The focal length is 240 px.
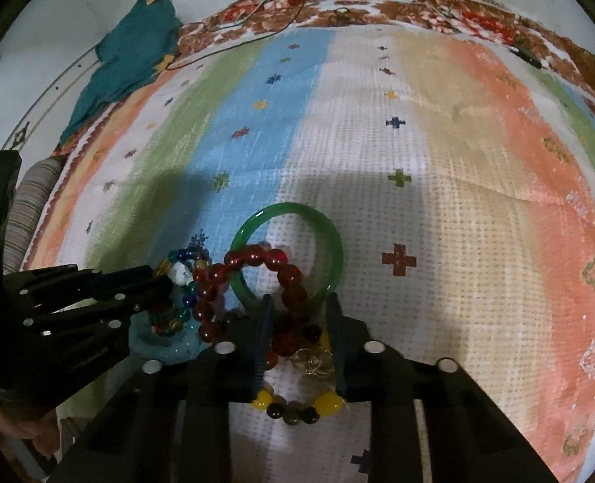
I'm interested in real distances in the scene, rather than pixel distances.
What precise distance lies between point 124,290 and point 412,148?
217 mm

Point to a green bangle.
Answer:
[288,250]

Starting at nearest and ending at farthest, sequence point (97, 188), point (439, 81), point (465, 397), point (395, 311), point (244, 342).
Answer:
1. point (465, 397)
2. point (244, 342)
3. point (395, 311)
4. point (439, 81)
5. point (97, 188)

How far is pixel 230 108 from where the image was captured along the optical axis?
0.814 feet

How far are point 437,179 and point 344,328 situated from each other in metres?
0.12

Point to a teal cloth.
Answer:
[125,52]

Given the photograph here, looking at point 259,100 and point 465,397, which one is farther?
point 259,100

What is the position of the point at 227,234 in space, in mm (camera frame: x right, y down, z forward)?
(-49, -5, 167)

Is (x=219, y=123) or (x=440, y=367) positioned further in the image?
(x=219, y=123)

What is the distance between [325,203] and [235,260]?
67mm

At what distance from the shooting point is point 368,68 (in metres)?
0.23

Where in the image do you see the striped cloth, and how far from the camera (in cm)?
(442, 163), 14.8 cm

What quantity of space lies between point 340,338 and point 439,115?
209 mm

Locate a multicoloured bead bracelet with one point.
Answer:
(184, 298)

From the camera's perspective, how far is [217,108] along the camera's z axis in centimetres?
25.7

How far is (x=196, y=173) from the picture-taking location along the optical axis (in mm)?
209

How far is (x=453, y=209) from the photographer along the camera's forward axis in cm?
13.2

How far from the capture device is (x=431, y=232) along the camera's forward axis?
13.0 cm

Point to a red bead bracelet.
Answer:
[264,278]

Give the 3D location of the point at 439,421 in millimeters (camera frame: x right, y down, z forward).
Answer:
(40, 51, 46)

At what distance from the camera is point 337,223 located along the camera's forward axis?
0.487ft

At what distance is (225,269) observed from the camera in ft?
0.46
